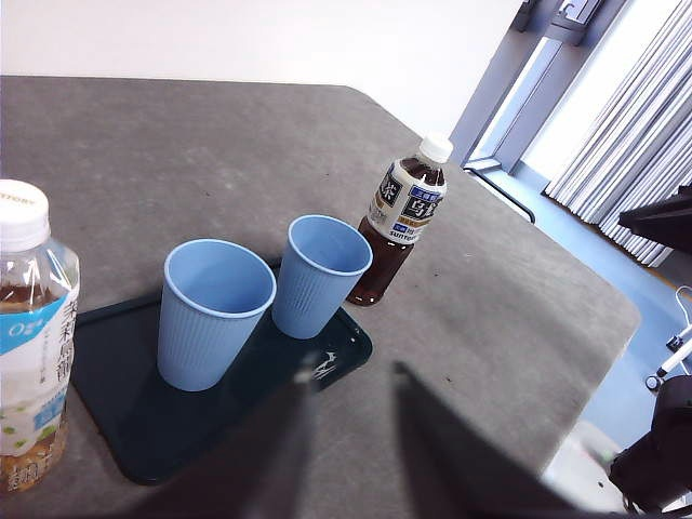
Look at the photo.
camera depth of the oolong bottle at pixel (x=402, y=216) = 50.9 cm.
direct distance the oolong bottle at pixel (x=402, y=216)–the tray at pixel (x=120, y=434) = 31.7 cm.
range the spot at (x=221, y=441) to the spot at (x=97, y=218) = 28.4 cm.
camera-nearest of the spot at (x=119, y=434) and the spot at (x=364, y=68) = The spot at (x=119, y=434).
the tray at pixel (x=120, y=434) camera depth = 36.5 cm.
